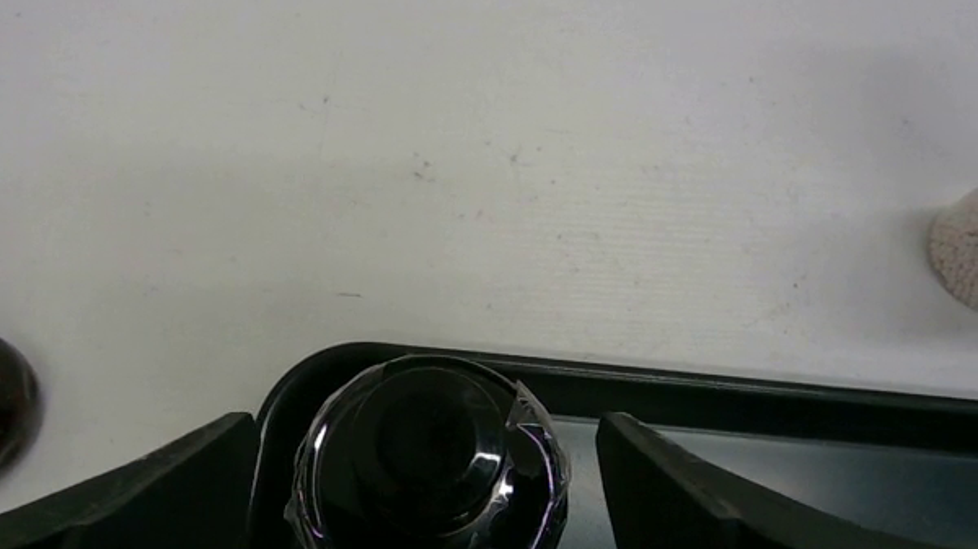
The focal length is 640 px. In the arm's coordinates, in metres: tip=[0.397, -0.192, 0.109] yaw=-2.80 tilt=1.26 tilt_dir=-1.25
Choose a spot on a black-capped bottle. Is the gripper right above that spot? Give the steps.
Black-capped bottle: pixel (429, 487)
Where the gripper would land: (424, 428)
Offset right in the image ≈ 0.000 m
Offset up in the image ≈ -0.022 m
Image right, in the arm's axes = (cos(yaw), sin(yaw)) = (cos(-2.80), sin(-2.80)) = (-0.942, -0.335)
Image up, in the arm's axes = (-sin(yaw), cos(yaw)) = (0.335, -0.942)
Move = offset right · image right + offset up · image up = 0.000 · (-0.942, -0.335) + (-0.022) · (0.335, -0.942) = (-0.007, 0.021) m
Target = tip + move = (0.397, -0.192) + (-0.007, 0.021) = (0.390, -0.171) m
Length of the move = √((-0.007)² + 0.021²) = 0.022 m
Lined up (within 0.02 m)? 0.022 ≥ 0.02, so no
